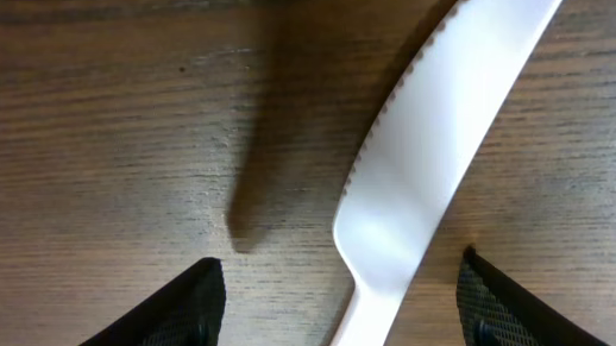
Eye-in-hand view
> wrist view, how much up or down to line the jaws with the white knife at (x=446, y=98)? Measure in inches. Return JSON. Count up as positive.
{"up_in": 2}
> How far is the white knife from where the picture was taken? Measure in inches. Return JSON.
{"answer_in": 3}
